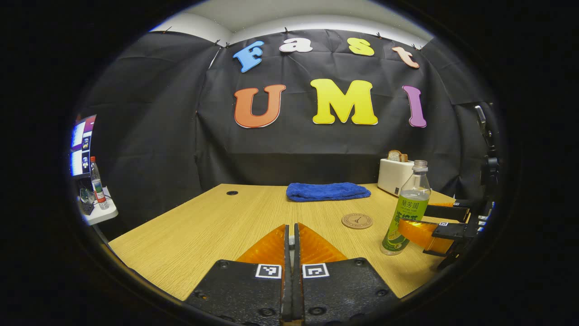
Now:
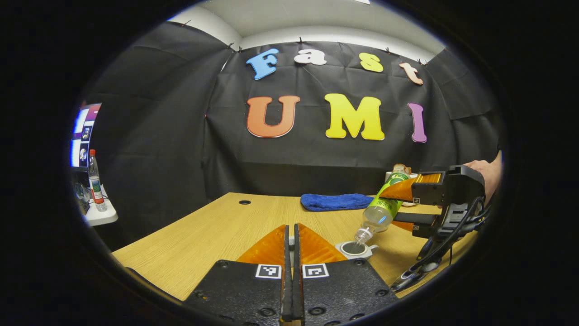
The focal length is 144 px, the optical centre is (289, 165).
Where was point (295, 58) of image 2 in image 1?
[280, 47]
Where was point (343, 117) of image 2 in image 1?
[330, 102]
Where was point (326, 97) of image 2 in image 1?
[312, 82]
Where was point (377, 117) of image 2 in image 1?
[368, 101]
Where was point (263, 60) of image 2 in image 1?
[249, 53]
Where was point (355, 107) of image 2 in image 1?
[344, 92]
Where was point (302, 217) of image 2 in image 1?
[284, 207]
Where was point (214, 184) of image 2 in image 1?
[208, 177]
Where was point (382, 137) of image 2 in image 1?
[374, 122]
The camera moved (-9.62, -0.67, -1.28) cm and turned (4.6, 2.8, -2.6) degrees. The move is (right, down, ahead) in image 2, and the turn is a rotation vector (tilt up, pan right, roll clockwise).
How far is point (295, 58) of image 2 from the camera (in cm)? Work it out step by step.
In image 1: (280, 47)
Lens distortion: too large to triangulate
Estimated depth ≈ 76.1 cm
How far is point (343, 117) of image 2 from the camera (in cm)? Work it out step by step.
In image 1: (330, 102)
Lens distortion: too large to triangulate
Estimated depth ≈ 71.0 cm
